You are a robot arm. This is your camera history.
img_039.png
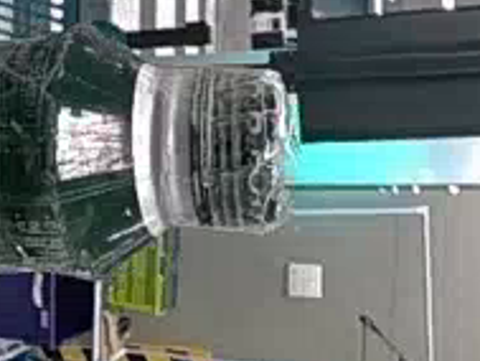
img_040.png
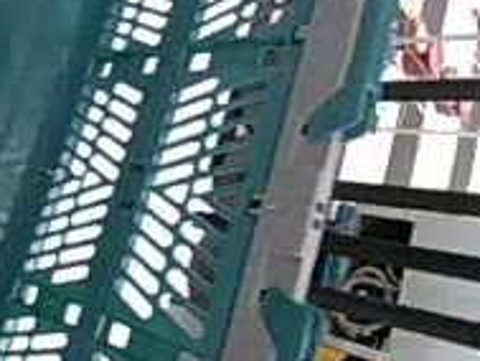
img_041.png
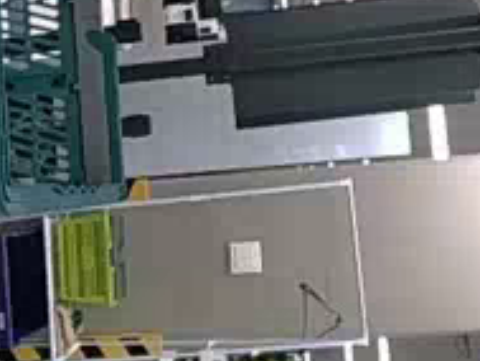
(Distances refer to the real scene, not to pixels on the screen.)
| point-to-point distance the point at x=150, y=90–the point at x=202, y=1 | 623cm. |
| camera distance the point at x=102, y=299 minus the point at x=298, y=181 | -33cm. |
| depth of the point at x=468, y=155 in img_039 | 211cm. |
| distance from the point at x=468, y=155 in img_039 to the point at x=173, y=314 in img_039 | 127cm. |
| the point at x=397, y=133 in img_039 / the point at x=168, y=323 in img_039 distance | 121cm. |
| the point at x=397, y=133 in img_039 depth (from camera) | 151cm. |
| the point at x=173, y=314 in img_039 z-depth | 220cm. |
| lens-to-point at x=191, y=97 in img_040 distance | 34cm. |
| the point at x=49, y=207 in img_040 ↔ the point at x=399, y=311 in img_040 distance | 122cm. |
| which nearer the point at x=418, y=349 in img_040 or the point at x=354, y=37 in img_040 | The point at x=354, y=37 in img_040. |
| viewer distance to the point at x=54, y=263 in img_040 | 36cm. |
